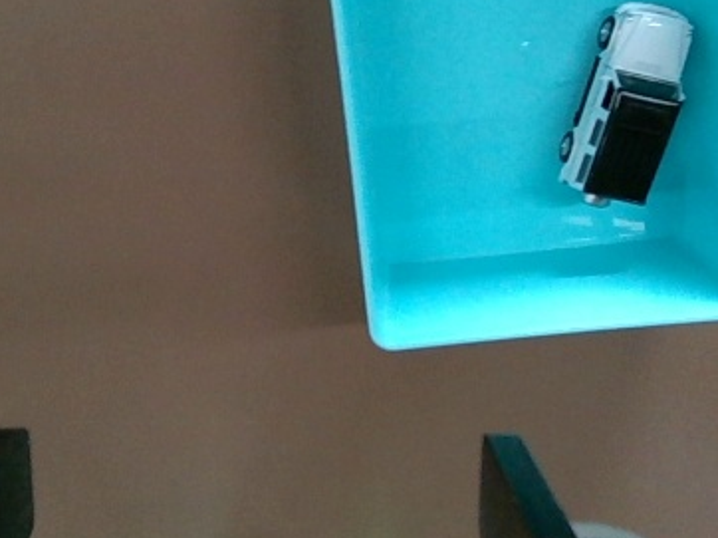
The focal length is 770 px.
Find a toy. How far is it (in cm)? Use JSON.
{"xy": [633, 98], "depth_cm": 47.3}
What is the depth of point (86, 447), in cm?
63.1
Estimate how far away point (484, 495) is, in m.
0.144
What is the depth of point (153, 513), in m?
0.650
